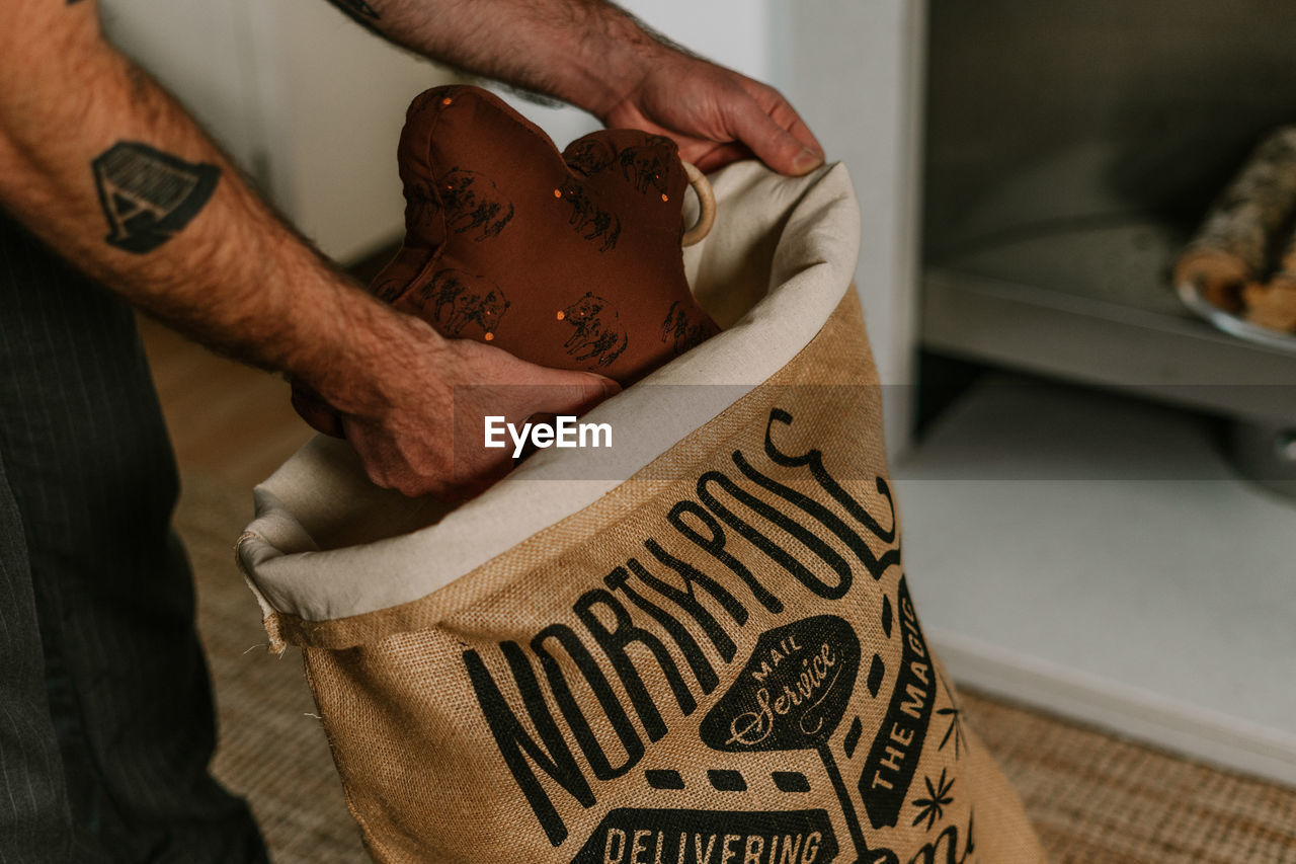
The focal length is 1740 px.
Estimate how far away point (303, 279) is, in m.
0.913
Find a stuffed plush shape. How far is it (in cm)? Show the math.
Position in the image: (540, 241)
Edges: (403, 179), (714, 323)
Span in the image = sqrt((714 - 403)^2 + (323 - 179)^2) = 343 px
Real span: about 19.6 cm
Depth = focal length * real span / span in the image = 1740 * 19.6 / 343 = 99.4 cm
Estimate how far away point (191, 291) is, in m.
0.888
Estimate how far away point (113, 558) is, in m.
1.354
